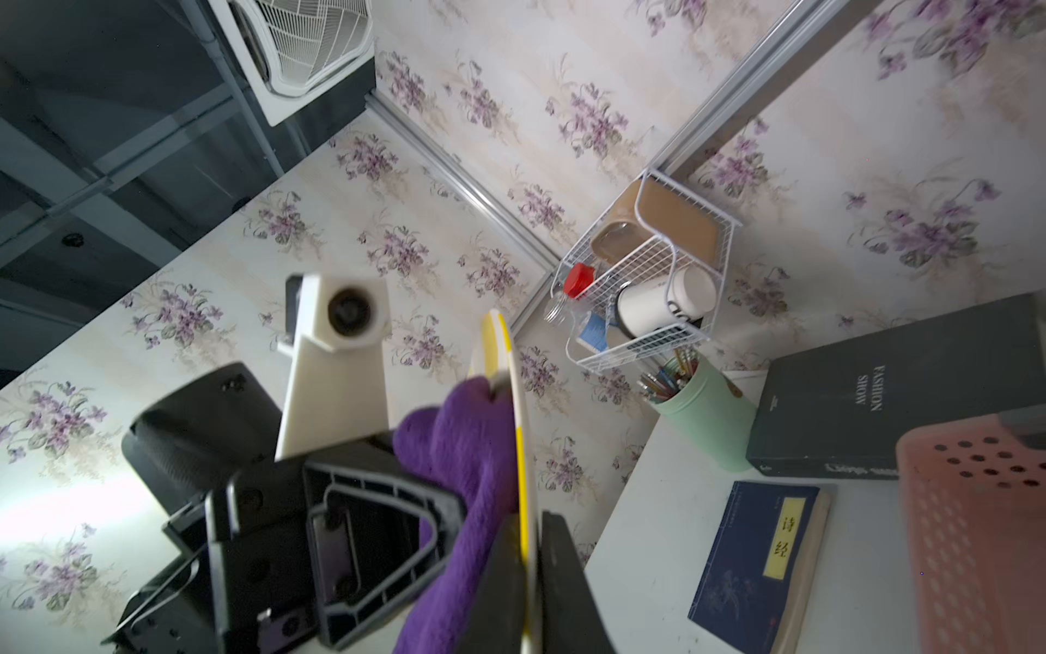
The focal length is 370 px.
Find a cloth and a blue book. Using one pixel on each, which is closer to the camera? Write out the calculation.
Cloth: pixel (455, 441), depth ≈ 11.5 cm
Blue book: pixel (753, 589), depth ≈ 42.4 cm
Comparison: 11.5 < 42.4
Answer: cloth
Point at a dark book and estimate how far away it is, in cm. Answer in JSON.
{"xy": [953, 366], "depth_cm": 37.3}
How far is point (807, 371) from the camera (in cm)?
51.9
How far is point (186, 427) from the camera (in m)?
0.193
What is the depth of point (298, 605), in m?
0.141
